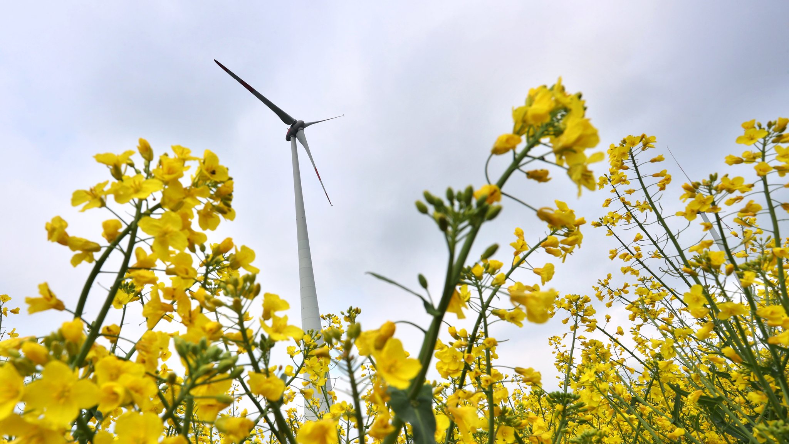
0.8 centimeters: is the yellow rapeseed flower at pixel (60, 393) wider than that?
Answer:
Yep.
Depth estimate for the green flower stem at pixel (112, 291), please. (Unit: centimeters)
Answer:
The green flower stem at pixel (112, 291) sits about 13.5 centimeters away.
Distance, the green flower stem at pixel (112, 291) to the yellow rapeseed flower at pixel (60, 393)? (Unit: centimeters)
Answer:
I get 2.9 centimeters.
